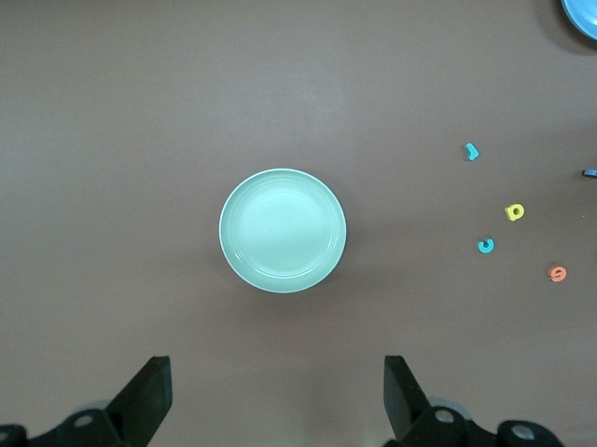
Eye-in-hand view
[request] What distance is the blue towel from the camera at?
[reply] Not visible
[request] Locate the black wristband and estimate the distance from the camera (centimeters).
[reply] Not visible
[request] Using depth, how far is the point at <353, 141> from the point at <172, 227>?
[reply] 32.1 centimeters
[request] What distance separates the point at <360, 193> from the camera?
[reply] 57.7 centimeters
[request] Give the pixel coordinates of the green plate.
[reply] <283, 231>
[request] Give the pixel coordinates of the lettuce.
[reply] No lettuce in view
